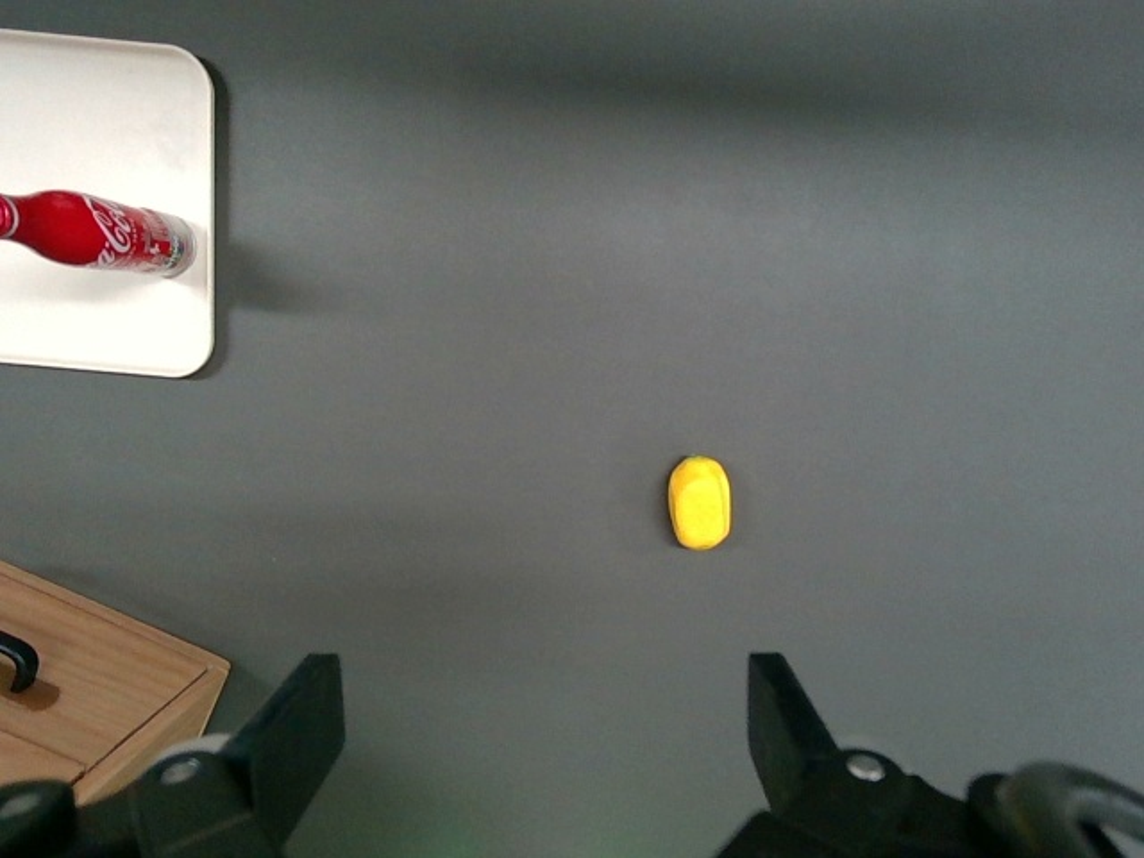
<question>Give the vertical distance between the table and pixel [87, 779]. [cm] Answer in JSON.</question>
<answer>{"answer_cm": 17.7}</answer>
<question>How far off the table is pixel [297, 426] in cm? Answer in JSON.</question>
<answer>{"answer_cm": 0.0}</answer>
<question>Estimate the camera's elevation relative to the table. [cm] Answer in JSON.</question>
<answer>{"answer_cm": 59.4}</answer>
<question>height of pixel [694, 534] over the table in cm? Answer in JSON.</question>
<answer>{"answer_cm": 3.7}</answer>
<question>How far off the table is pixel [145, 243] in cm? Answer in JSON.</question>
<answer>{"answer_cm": 6.7}</answer>
